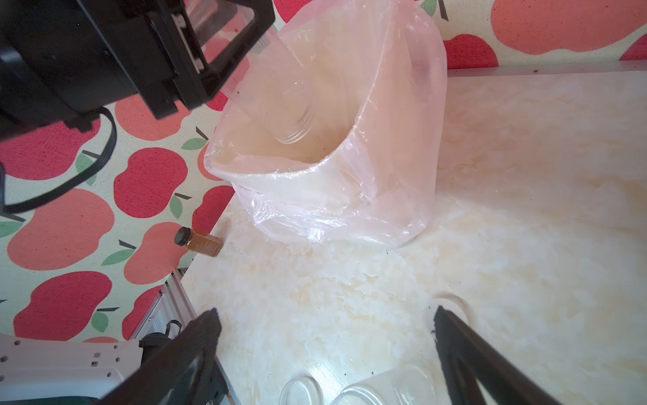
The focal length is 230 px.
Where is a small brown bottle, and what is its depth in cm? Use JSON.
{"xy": [199, 241], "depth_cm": 58.0}
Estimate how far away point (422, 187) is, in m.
0.199
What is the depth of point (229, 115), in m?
0.286
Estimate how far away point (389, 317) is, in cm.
33.9
